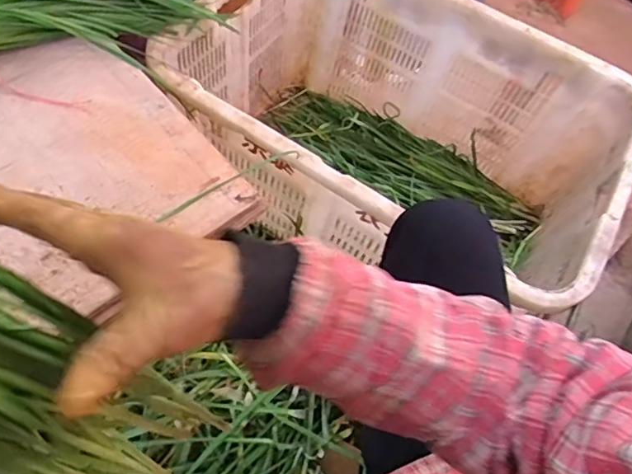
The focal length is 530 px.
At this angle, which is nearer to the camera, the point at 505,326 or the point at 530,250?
the point at 505,326

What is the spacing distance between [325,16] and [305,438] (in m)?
0.792

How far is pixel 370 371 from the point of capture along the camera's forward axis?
320mm

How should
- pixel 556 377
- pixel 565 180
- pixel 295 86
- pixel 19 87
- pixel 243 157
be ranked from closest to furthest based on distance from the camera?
pixel 556 377
pixel 19 87
pixel 243 157
pixel 565 180
pixel 295 86

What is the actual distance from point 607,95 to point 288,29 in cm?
59.3

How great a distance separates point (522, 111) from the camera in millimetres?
945

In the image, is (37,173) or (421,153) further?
(421,153)

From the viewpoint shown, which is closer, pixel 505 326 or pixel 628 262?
pixel 505 326

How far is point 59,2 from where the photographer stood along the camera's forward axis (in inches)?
23.20

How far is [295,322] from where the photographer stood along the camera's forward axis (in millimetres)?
281

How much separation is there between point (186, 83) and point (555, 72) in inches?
23.03

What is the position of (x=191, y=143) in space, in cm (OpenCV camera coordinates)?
(-14.6, -11.0, 60.4)

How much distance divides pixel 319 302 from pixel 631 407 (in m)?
0.176

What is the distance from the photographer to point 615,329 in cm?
99.5

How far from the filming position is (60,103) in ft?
1.975

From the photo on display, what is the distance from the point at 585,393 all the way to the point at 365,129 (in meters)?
0.826

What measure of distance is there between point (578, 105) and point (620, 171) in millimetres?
169

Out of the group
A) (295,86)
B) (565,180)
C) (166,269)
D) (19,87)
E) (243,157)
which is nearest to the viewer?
(166,269)

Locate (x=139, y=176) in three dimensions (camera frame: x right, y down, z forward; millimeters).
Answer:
(-197, -67, 574)

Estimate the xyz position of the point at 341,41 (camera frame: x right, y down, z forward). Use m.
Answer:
(0.050, -0.397, 1.052)

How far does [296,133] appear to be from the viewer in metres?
1.097

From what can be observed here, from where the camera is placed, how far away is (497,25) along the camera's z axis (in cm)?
85.9

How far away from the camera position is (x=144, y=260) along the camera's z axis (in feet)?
0.814
